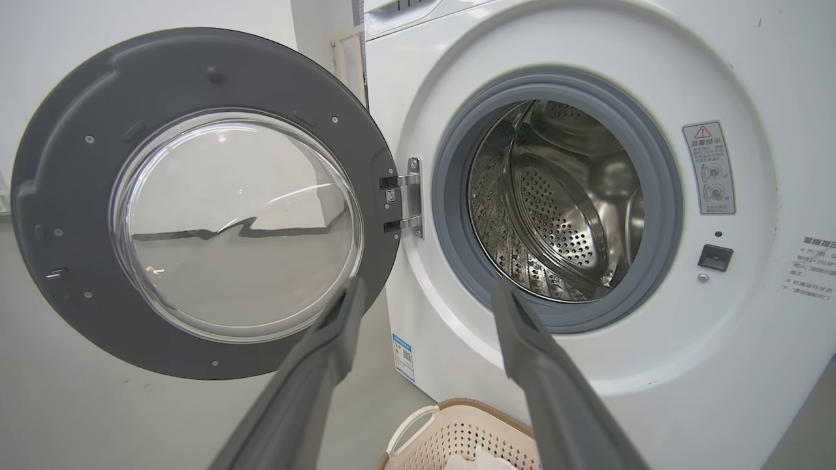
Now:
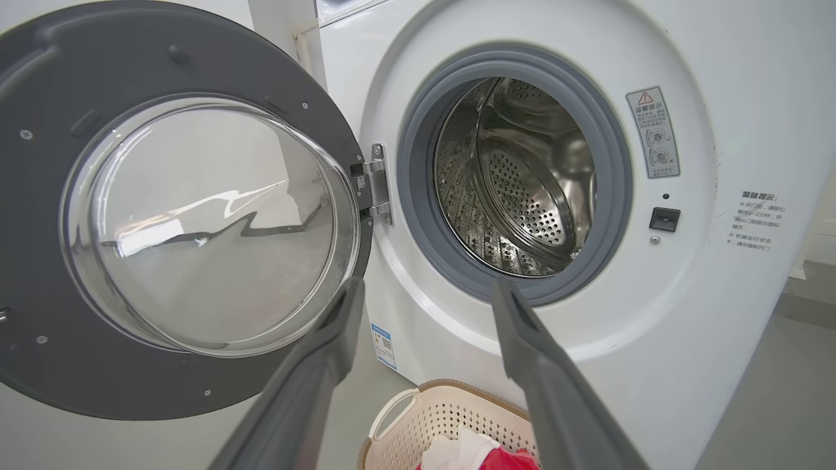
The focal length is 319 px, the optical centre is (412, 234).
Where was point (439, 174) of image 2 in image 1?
[473, 190]
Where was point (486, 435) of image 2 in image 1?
[505, 460]
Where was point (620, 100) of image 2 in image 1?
[675, 132]
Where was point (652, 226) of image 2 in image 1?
[701, 263]
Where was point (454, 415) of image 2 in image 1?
[473, 436]
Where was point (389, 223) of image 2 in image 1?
[419, 236]
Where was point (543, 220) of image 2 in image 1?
[574, 241]
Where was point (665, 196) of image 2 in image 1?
[717, 233]
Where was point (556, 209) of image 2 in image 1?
[589, 230]
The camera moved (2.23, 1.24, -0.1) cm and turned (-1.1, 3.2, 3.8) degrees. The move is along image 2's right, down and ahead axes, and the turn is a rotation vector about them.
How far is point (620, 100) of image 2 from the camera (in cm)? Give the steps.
Match in image 1: (675, 132)
Lens distortion: too large to triangulate
Depth ≈ 29.3 cm
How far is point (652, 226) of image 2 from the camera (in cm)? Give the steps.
Match in image 1: (701, 263)
Lens distortion: too large to triangulate
Depth ≈ 30.9 cm
